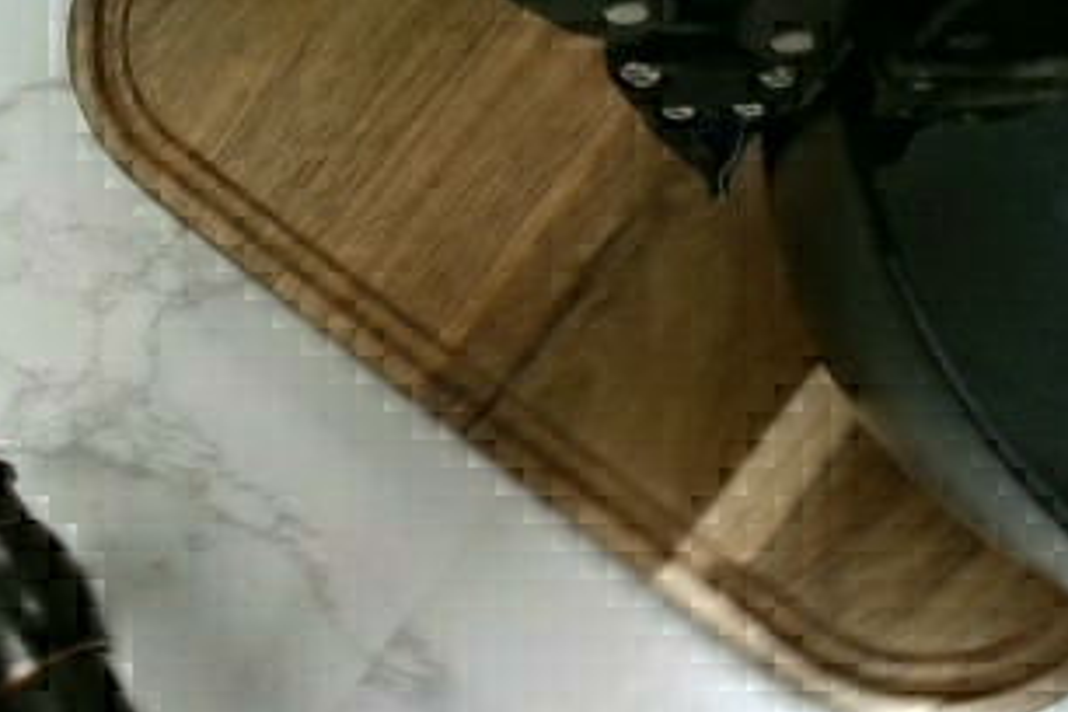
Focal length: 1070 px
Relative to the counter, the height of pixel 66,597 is 3 inches.
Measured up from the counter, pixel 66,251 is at 0 inches.
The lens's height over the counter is 11 inches.
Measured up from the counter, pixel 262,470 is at 0 inches.
